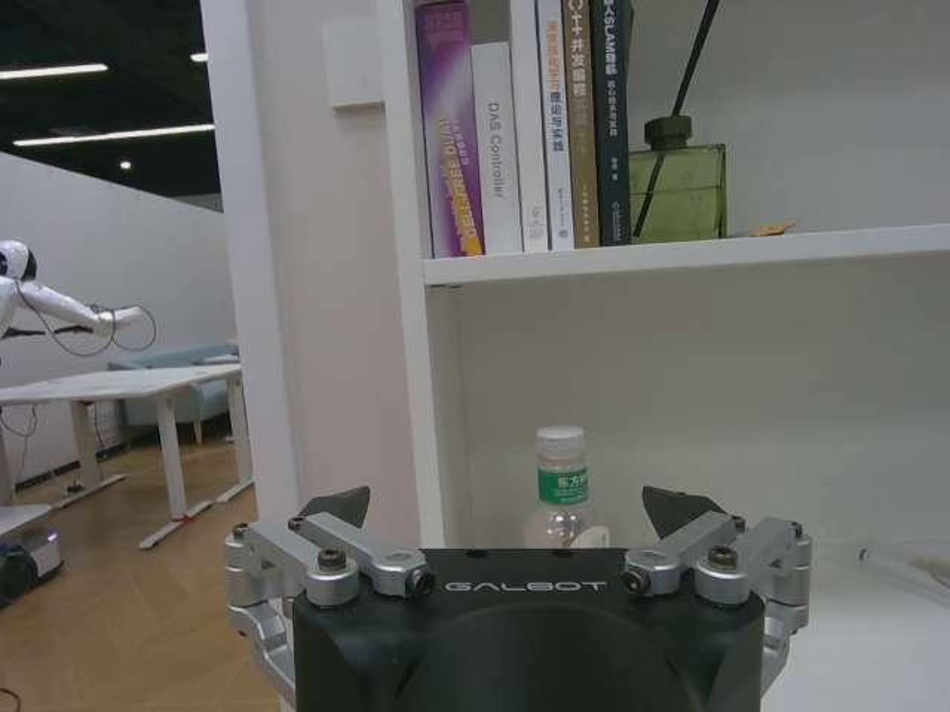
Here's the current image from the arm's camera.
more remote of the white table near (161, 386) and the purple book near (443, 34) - The white table
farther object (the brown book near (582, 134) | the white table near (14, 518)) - The white table
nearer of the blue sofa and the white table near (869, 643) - The white table
